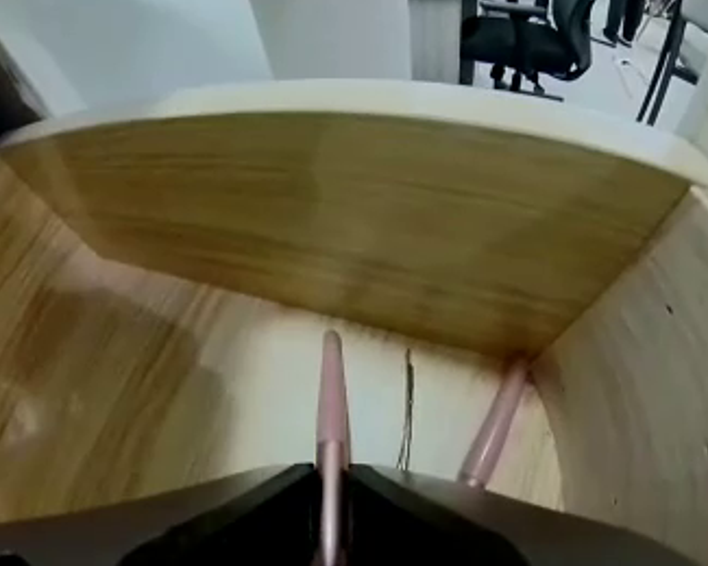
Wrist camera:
Give the depth of pixel <506, 11> relative to the camera.
It's about 1.07 m away.
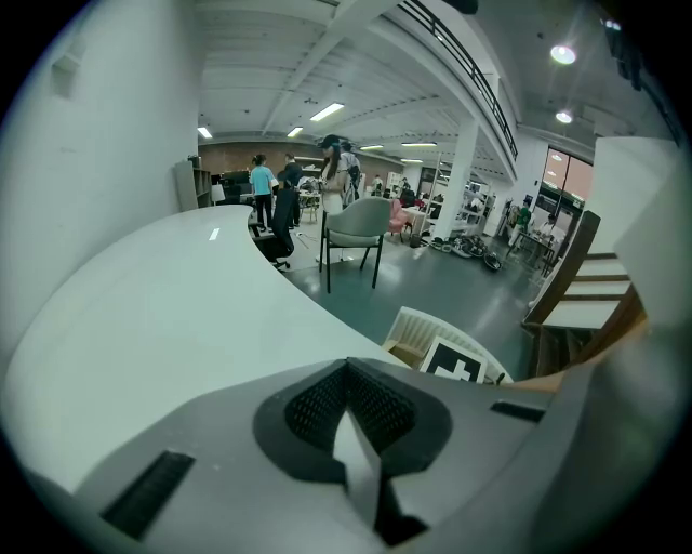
Give the depth of pixel <209, 168> relative to the camera.
It's about 3.59 m away.
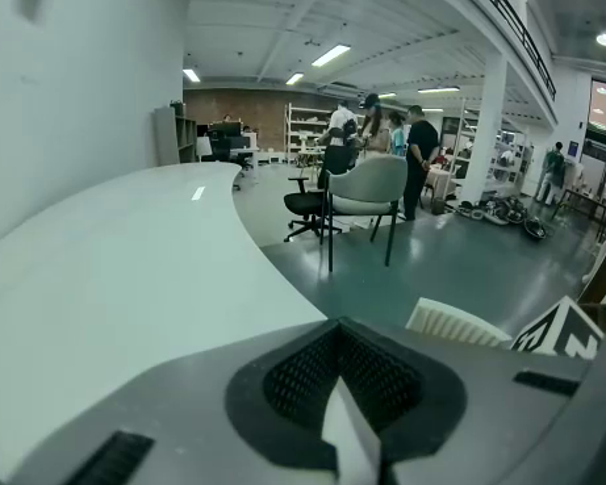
Give the depth of pixel <254, 264> relative to the camera.
It's about 0.20 m away.
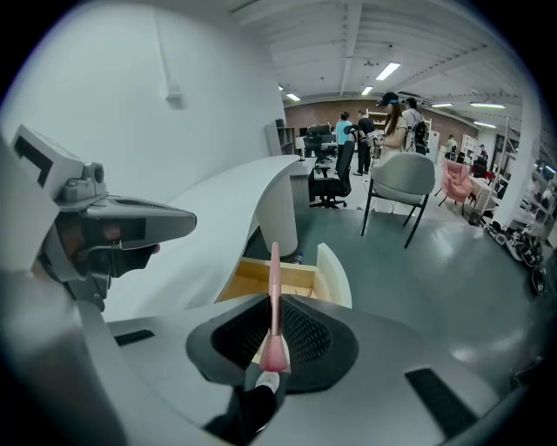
Give the depth of pixel <243, 156> relative to the camera.
It's about 1.08 m away.
